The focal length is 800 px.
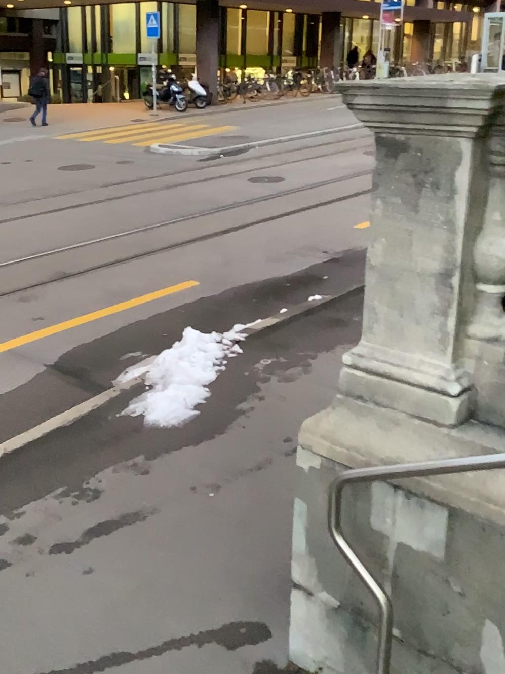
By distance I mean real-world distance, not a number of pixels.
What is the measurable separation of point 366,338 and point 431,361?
229mm

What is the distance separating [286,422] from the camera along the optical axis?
16.6ft

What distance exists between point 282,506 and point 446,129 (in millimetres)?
2315

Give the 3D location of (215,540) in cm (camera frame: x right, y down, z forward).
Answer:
(-18, 95, 385)

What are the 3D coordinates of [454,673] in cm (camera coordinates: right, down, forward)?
(64, 107, 268)

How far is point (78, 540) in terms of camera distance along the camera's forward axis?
3.89 meters

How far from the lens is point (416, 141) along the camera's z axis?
2.45m

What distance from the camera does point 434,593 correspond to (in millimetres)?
2662

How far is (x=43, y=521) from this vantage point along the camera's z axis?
13.3ft

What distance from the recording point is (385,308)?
2693 millimetres

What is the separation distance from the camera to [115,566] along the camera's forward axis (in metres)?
3.69

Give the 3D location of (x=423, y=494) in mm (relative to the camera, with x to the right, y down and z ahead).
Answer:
(533, 490, 2581)

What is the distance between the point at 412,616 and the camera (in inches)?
108

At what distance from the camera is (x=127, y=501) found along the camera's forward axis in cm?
420
